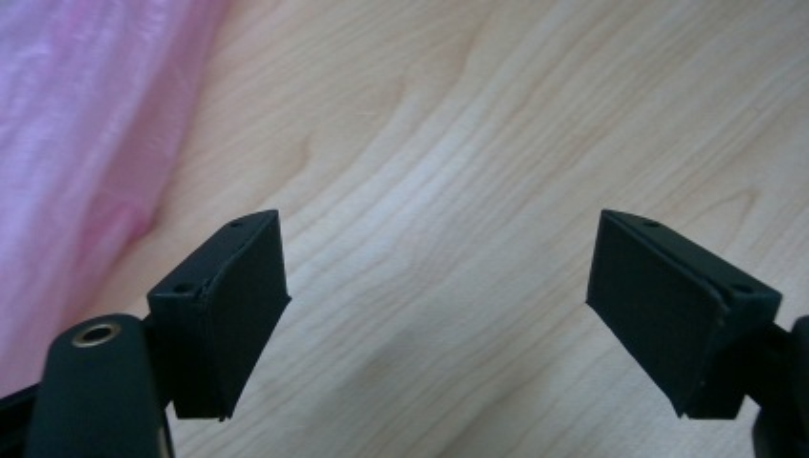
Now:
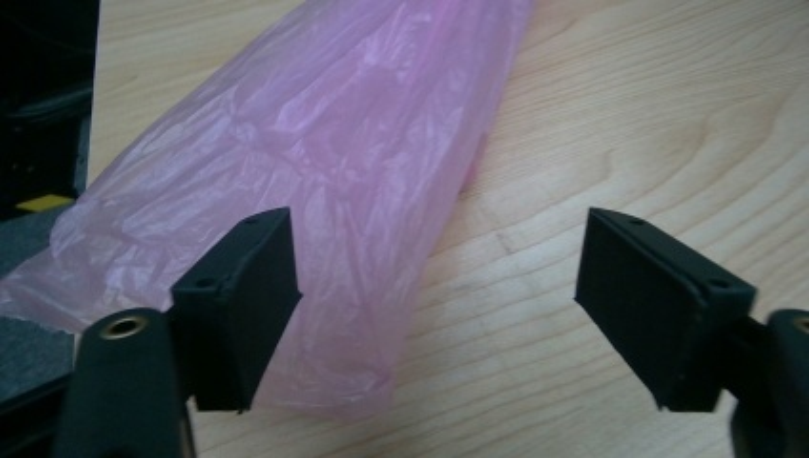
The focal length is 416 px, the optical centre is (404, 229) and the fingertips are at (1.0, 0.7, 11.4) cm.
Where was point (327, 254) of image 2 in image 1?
out of view
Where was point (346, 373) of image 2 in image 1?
out of view
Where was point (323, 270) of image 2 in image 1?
out of view
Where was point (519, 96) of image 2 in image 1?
[223, 98]
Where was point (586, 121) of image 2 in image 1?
[289, 107]
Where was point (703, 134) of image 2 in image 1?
[400, 90]
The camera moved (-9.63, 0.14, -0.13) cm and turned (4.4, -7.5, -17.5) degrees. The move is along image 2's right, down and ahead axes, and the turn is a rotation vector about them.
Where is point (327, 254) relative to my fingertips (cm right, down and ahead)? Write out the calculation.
Match in image 1: out of view, so can't triangulate
Depth ≈ 15.0 cm
Right of the camera = (x − centre x) × depth ÷ focal length = (327 − 404) × 15.0 ÷ 416 = -2.8 cm
Down from the camera = (y − centre y) × depth ÷ focal length = (254 − 229) × 15.0 ÷ 416 = 0.9 cm
Offset = (right, down, depth) − fingertips = (-2.8, 0.9, 15.0) − (1.0, 0.7, 11.4) = (-3.8, 0.2, 3.6) cm
If I closed now, would that point be between the fingertips? no
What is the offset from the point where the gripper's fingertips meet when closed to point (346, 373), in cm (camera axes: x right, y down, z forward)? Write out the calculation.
Match in image 1: out of view, so can't triangulate
Depth ≈ 13.3 cm
Right of the camera = (x − centre x) × depth ÷ focal length = (346 − 404) × 13.3 ÷ 416 = -1.9 cm
Down from the camera = (y − centre y) × depth ÷ focal length = (373 − 229) × 13.3 ÷ 416 = 4.6 cm
Offset = (right, down, depth) − fingertips = (-1.9, 4.6, 13.3) − (1.0, 0.7, 11.4) = (-2.9, 3.9, 1.9) cm
If I closed now, would that point be between the fingertips? no
